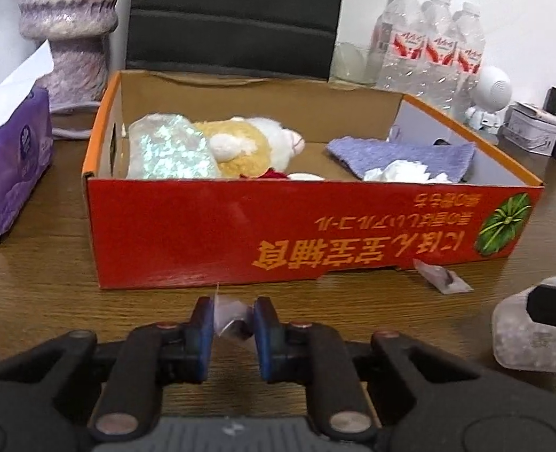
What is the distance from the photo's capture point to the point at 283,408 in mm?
165

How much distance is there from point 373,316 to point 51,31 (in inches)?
17.51

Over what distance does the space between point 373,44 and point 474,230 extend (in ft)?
1.374

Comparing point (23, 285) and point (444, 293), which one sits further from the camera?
point (444, 293)

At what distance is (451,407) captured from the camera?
63 mm

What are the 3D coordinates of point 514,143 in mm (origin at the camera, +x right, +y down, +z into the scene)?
(471, -155, 676)

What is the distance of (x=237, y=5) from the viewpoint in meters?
0.418

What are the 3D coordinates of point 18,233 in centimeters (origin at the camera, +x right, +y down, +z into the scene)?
(-17.3, 0.7, 22.8)

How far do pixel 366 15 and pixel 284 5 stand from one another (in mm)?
196

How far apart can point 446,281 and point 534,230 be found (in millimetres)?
198

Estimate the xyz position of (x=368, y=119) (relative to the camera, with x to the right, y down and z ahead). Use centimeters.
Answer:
(10.8, -12.2, 44.6)

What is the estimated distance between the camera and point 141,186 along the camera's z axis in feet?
0.564

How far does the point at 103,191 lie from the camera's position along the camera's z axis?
0.168m

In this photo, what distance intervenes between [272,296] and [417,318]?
89 mm

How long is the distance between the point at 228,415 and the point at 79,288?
11.0 centimetres

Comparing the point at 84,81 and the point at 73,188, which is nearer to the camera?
the point at 73,188

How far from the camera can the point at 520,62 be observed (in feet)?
2.085

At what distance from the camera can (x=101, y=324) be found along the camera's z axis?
184 millimetres

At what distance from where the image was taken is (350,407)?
67 mm

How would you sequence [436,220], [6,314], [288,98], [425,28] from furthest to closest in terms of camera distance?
1. [425,28]
2. [288,98]
3. [436,220]
4. [6,314]

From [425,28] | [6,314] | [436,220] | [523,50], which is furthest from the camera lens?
[523,50]

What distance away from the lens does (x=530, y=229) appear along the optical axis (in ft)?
1.196

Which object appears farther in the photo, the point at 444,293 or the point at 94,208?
the point at 444,293
